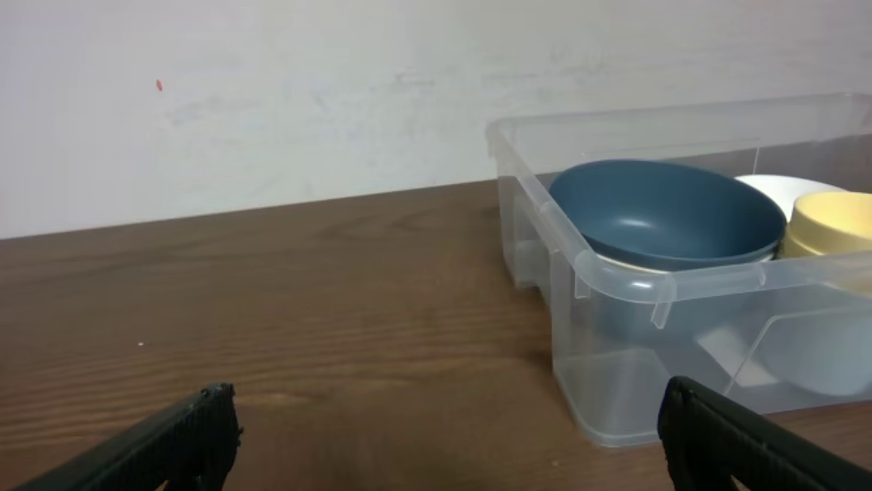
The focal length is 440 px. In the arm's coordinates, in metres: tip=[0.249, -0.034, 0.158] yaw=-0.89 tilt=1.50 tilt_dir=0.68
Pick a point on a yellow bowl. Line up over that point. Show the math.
Yellow bowl: at (831, 220)
Where the gripper would land: below the image
Offset right in the image ≈ 0.222 m
Offset up in the image ≈ 0.157 m
Image right, in the arm's axes = (cos(yaw), sin(yaw)) = (cos(-0.89), sin(-0.89)) = (0.629, -0.777)
Image up, in the arm's axes = (-sin(yaw), cos(yaw)) = (0.777, 0.629)
Move = offset right × image right + offset up × image up = 0.222 × (0.629, -0.777) + 0.157 × (0.777, 0.629) = (0.262, -0.074) m
Goal = tip + move = (0.249, -0.034) + (0.262, -0.074) = (0.511, -0.108) m
Distance to move = √(0.262² + (-0.074)²) = 0.272 m
Lined up before moving (within 0.02 m)? 0.272 ≥ 0.02, so no
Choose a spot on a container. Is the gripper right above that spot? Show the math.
Container: at (713, 325)
Where the gripper would land: below the image
Offset right in the image ≈ 0.131 m
Offset up in the image ≈ 0.098 m
Image right, in the arm's axes = (cos(yaw), sin(yaw)) = (cos(-0.89), sin(-0.89)) = (0.629, -0.777)
Image up, in the arm's axes = (-sin(yaw), cos(yaw)) = (0.777, 0.629)
Move = offset right × image right + offset up × image up = 0.131 × (0.629, -0.777) + 0.098 × (0.777, 0.629) = (0.159, -0.040) m
Goal = tip + move = (0.249, -0.034) + (0.159, -0.040) = (0.408, -0.074) m
Distance to move = √(0.159² + (-0.040)²) = 0.164 m
Lined up (within 0.02 m)? 0.164 ≥ 0.02, so no
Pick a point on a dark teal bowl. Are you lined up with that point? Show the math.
Dark teal bowl: at (664, 216)
Where the gripper would land: below the image
Offset right in the image ≈ 0.202 m
Offset up in the image ≈ 0.294 m
Image right, in the arm's axes = (cos(yaw), sin(yaw)) = (cos(-0.89), sin(-0.89)) = (0.629, -0.777)
Image up, in the arm's axes = (-sin(yaw), cos(yaw)) = (0.777, 0.629)
Move = offset right × image right + offset up × image up = 0.202 × (0.629, -0.777) + 0.294 × (0.777, 0.629) = (0.355, 0.028) m
Goal = tip + move = (0.249, -0.034) + (0.355, 0.028) = (0.604, -0.006) m
Distance to move = √(0.355² + 0.028²) = 0.356 m
Lined up (within 0.02 m)? 0.356 ≥ 0.02, so no
